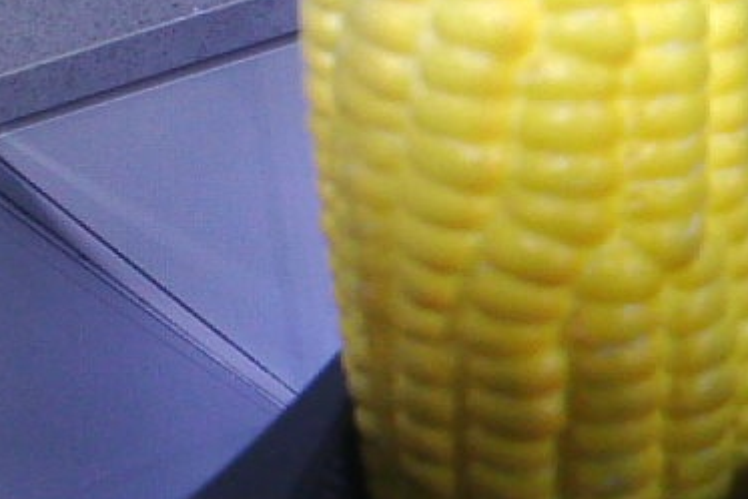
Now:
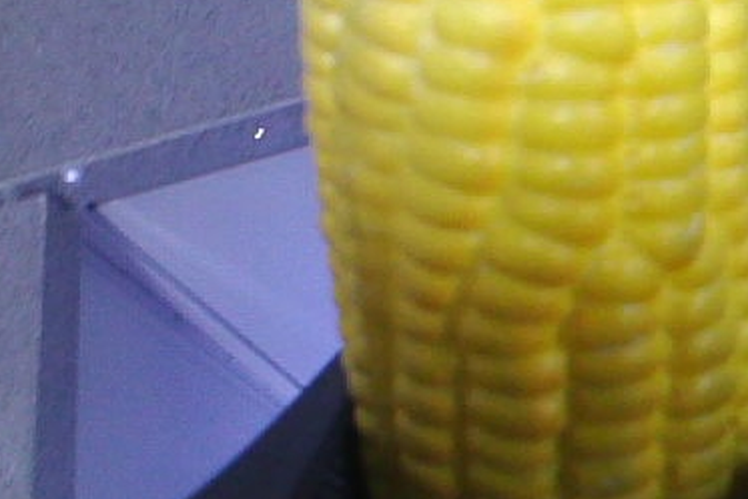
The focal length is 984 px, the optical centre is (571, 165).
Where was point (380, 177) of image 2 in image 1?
moved
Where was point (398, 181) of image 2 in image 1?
moved
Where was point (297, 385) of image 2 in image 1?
[214, 334]
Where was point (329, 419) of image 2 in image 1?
on the gripper
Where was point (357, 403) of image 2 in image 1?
on the gripper
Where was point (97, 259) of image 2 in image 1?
out of view
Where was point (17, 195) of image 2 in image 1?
out of view
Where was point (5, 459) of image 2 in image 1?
out of view
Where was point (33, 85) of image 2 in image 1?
out of view
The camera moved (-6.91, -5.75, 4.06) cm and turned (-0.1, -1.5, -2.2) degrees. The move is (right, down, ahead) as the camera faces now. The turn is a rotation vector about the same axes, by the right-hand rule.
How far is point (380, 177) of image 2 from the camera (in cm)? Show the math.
Match in image 1: it moved, so can't triangulate
Depth ~ 8.7 cm
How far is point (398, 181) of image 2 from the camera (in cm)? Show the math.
Match in image 1: it moved, so can't triangulate
Depth ~ 8.6 cm
